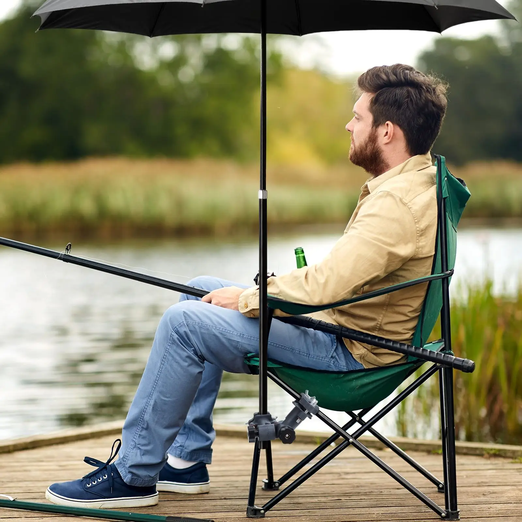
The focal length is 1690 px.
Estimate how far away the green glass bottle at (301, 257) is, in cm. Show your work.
Edge pixels: (299, 247), (302, 267)
Real span ~ 5.6 cm
Apparent span = sqrt((302 - 299)**2 + (267 - 247)**2) = 20 px
Depth = focal length * real span / apparent span = 1690 * 5.6 / 20 = 473.2 cm
